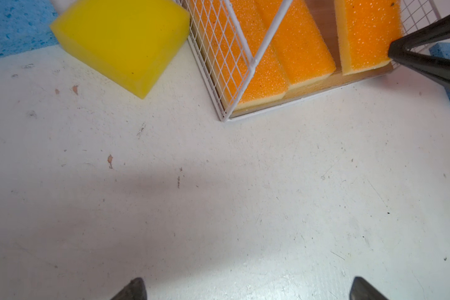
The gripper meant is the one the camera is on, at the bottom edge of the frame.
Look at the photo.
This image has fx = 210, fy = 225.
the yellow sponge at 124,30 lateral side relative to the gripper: left
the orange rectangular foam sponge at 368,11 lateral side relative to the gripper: right
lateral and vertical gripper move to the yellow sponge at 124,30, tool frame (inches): 4.0 to the left / 4.3 up
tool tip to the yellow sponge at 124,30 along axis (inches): 5.7
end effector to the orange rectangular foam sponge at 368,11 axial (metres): 0.201
